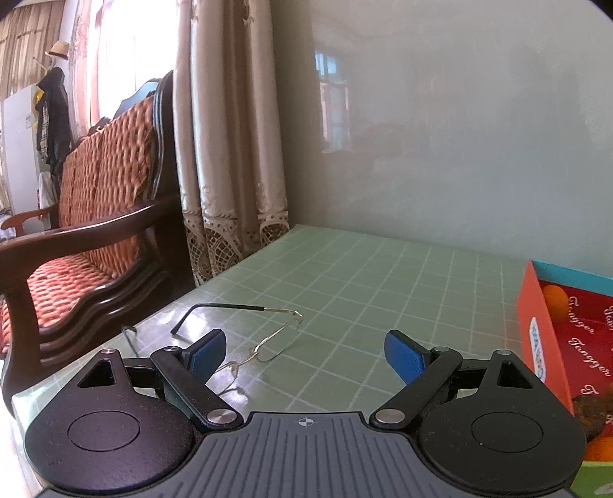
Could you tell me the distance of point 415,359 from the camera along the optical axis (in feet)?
0.348

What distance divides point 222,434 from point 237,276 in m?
0.316

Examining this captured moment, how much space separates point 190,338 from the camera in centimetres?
24.7

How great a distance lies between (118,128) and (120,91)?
623 millimetres

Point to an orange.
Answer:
[556,301]

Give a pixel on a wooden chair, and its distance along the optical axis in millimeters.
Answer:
(96, 238), 424 millimeters

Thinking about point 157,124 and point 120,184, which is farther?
point 120,184

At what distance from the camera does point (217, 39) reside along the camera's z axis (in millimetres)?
377

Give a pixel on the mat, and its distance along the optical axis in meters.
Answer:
[383,276], 0.340 meters

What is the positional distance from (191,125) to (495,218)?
0.541 m

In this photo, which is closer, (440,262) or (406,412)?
(406,412)

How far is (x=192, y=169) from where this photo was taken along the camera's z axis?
47.6 cm

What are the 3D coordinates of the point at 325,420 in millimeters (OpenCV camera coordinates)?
(5, 37, 61)

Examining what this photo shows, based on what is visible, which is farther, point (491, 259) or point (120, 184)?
point (120, 184)

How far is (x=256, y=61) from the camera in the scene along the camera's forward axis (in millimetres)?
412

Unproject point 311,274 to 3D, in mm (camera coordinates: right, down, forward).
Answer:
(7, 12, 356)

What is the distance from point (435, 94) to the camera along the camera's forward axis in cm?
35.6

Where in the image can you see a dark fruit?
[592, 416]

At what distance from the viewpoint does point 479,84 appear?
309 millimetres

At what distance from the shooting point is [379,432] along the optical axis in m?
0.056

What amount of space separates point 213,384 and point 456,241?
1.364ft
